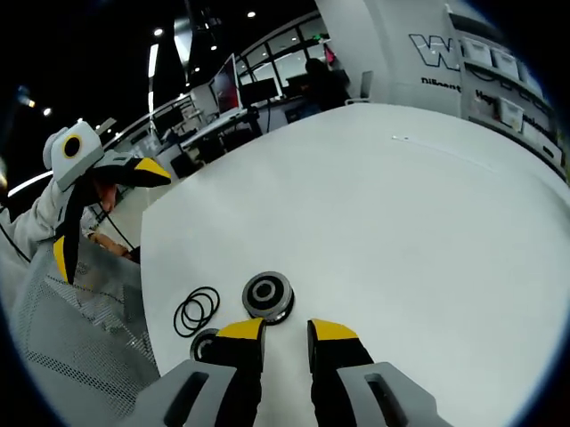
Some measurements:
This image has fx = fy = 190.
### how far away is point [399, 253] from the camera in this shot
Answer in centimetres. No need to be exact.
16 centimetres

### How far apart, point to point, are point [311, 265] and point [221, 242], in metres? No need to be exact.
0.13 metres

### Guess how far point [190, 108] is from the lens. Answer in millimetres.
4156 millimetres

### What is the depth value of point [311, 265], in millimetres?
175 millimetres

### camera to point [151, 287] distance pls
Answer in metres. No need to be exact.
0.21 metres

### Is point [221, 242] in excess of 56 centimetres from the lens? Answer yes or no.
no

